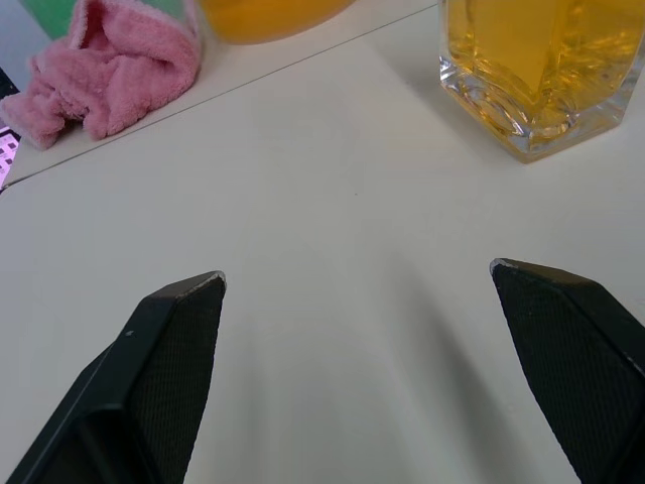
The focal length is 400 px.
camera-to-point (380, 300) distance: 0.160m
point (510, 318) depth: 0.092m
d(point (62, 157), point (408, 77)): 0.288m
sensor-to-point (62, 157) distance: 0.332m
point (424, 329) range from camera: 0.147m
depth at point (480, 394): 0.128m
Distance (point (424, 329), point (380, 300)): 0.021m
